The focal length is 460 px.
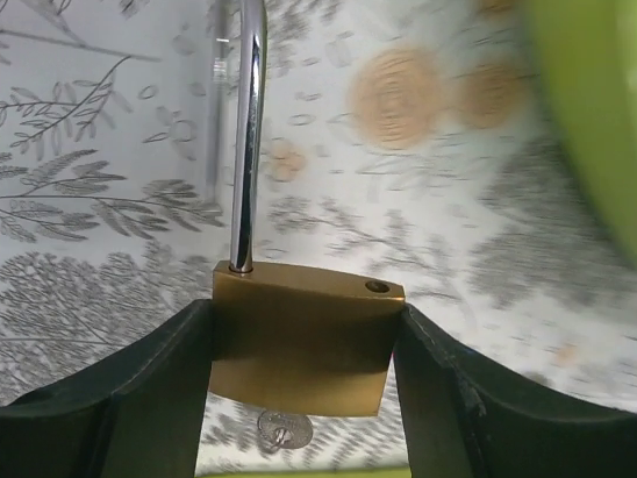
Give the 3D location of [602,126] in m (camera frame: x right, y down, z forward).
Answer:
(0.090, -0.036, 0.146)

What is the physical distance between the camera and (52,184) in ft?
0.55

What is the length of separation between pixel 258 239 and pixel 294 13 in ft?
0.29

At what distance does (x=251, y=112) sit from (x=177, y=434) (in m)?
0.08

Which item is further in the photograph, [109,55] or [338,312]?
[109,55]

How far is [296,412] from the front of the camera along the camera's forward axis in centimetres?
14.2

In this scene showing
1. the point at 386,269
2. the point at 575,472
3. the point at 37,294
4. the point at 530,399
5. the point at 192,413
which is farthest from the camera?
the point at 386,269

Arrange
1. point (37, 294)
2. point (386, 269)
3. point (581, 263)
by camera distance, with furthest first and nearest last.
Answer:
1. point (581, 263)
2. point (386, 269)
3. point (37, 294)

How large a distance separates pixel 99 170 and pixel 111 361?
0.328 ft

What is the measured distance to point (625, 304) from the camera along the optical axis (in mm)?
265

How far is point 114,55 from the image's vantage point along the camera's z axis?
0.512 feet

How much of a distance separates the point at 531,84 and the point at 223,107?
13.0 centimetres

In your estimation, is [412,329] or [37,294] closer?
[412,329]

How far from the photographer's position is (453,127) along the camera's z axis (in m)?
0.20

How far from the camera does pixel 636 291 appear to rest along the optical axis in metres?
0.26

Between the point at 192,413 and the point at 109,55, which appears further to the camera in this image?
the point at 109,55

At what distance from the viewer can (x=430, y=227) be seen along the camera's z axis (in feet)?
0.70

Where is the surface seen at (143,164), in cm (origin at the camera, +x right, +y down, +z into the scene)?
(-6.6, -2.8, 17.2)

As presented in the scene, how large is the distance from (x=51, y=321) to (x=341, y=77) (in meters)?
0.15

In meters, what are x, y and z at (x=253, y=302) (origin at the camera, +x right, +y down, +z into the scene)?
(-0.019, 0.018, 0.131)

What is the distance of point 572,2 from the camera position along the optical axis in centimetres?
13.2

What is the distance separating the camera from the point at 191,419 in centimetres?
10.9

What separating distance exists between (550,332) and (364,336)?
174 millimetres
